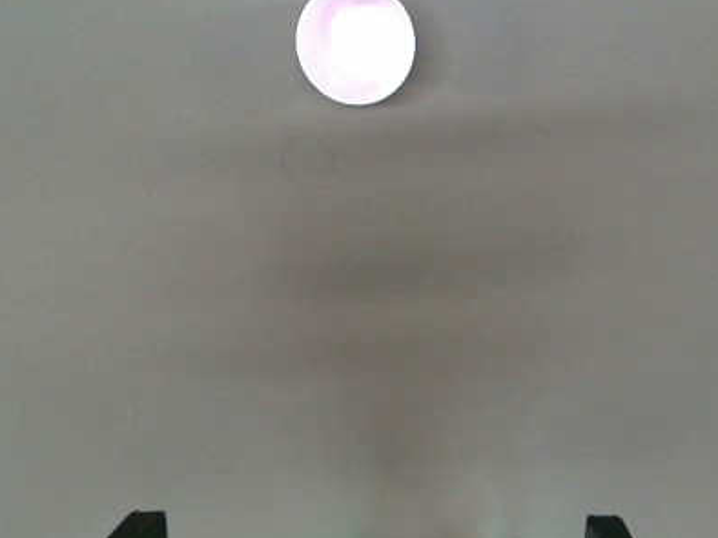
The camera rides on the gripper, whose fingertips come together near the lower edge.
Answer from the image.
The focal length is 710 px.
the pink cup located at <356, 42> lateral offset from the gripper axis: left 3.9 centimetres
approach-axis distance from the gripper tips to the pink cup located at <356, 42>: 35.7 centimetres
EE-frame vertical error the pink cup located at <356, 42>: up 18.9 centimetres
